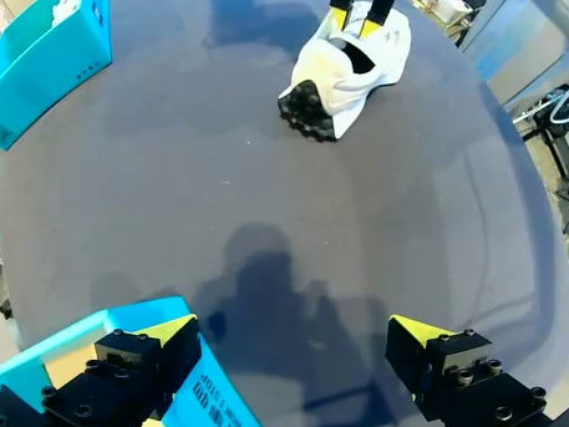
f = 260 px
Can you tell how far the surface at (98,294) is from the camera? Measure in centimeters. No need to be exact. ~26cm
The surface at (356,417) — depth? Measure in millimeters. ~240mm
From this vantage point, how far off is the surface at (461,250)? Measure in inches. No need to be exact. ~12in
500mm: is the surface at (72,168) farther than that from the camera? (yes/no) no
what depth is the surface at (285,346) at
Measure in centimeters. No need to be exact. ~26cm
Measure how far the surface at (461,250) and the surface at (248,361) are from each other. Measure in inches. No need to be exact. ~12in
